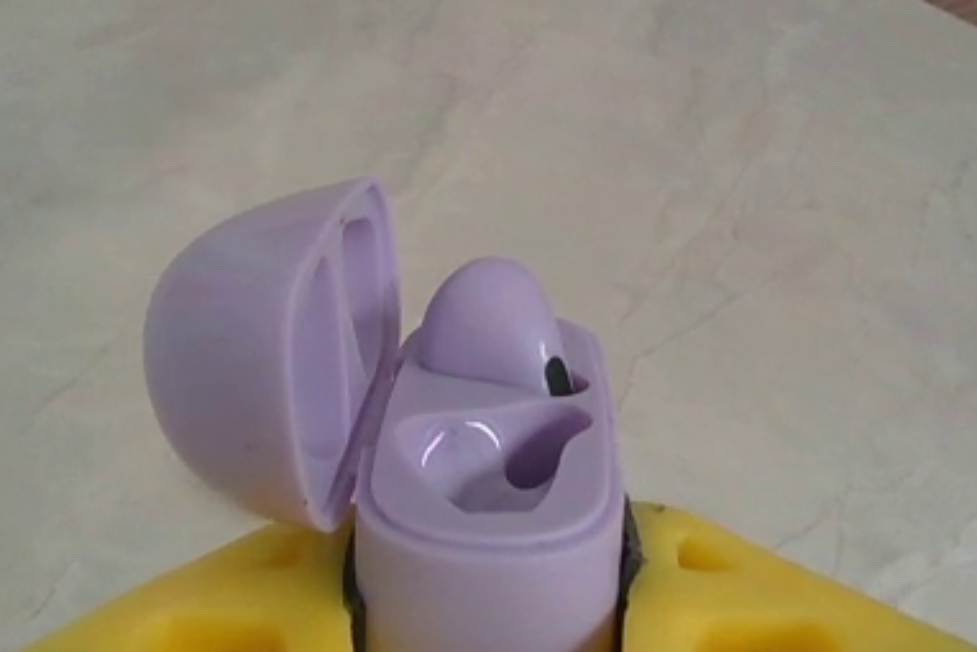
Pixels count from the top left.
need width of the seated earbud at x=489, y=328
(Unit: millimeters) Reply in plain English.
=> The true width of the seated earbud at x=489, y=328 is 12 mm.
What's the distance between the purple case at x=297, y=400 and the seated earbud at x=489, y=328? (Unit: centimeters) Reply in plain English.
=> Going straight from the purple case at x=297, y=400 to the seated earbud at x=489, y=328 covers 1.8 cm.
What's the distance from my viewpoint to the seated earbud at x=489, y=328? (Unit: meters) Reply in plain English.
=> From the viewpoint of this photo, the seated earbud at x=489, y=328 is 0.085 m away.
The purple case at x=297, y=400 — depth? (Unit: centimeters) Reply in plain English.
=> Along the camera's viewing axis, the purple case at x=297, y=400 is 7.6 cm out.
